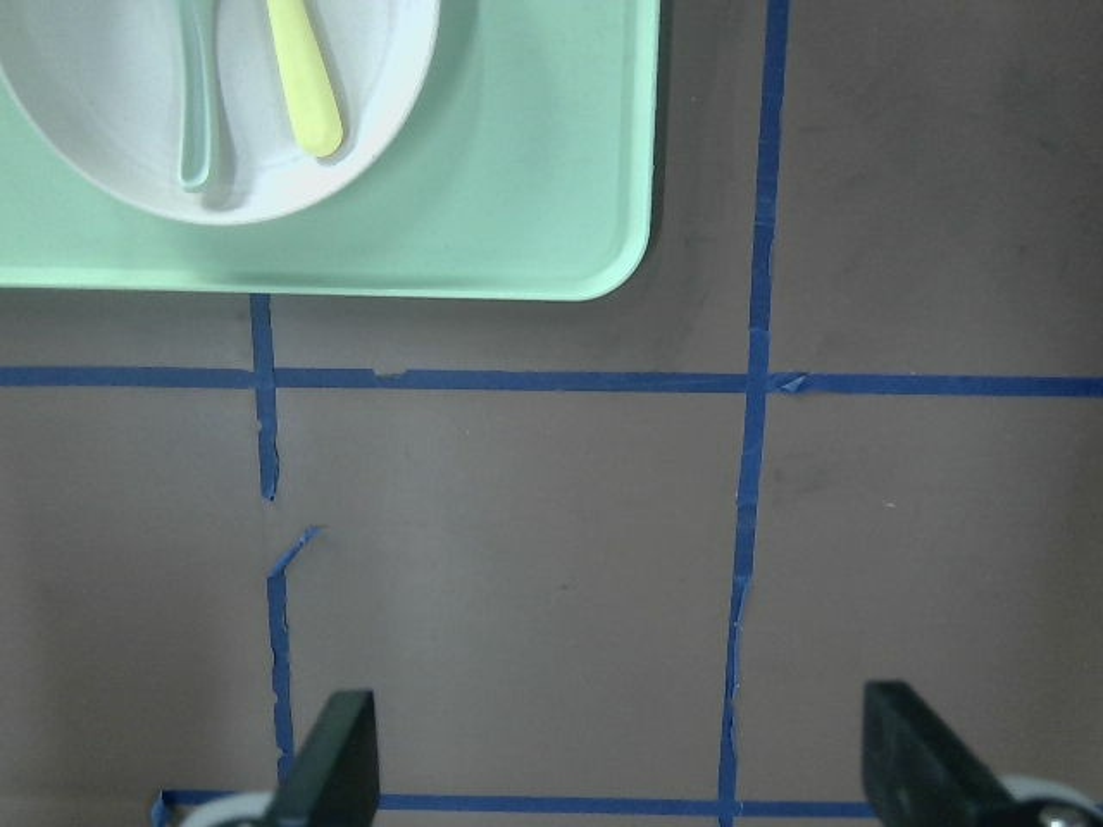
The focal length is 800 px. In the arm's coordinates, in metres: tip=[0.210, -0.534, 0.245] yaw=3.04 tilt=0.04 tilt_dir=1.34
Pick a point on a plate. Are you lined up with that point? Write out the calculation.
Plate: pixel (93, 68)
Going straight down, the gripper lands at: (585, 462)
Error right in the image ~ -0.219 m
Error up in the image ~ 0.190 m
Image right, in the arm's axes = (cos(yaw), sin(yaw)) = (cos(3.04), sin(3.04)) = (-0.995, 0.101)
Image up, in the arm's axes = (-sin(yaw), cos(yaw)) = (-0.101, -0.995)
Move = error right * image right + error up * image up = -0.219 * (-0.995, 0.101) + 0.190 * (-0.101, -0.995) = (0.199, -0.211) m
New position = tip + move = (0.210, -0.534) + (0.199, -0.211) = (0.409, -0.745) m
Length of the move = sqrt(0.199**2 + (-0.211)**2) = 0.290 m
Lined up (within 0.02 m)? 0.290 >= 0.02, so no
